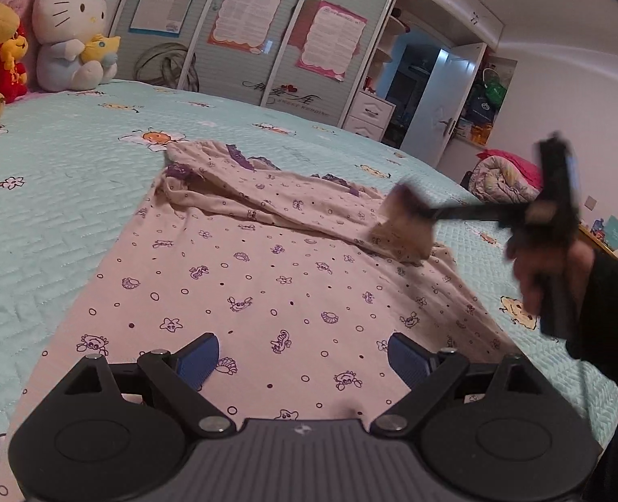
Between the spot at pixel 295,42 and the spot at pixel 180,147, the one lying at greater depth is the spot at pixel 295,42.
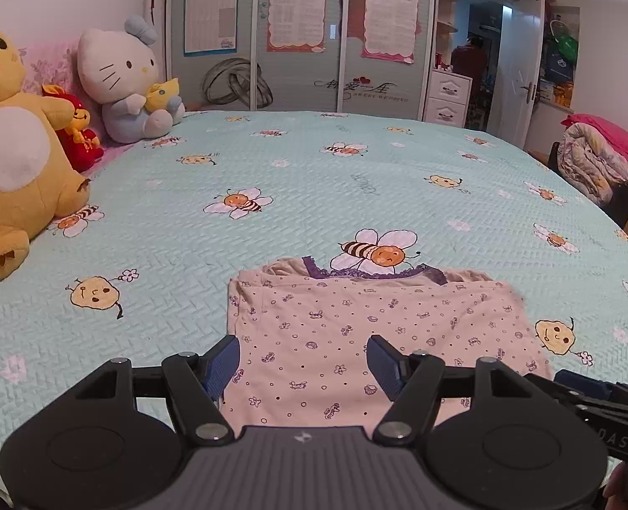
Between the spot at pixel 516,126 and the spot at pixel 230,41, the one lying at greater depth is the spot at pixel 516,126.
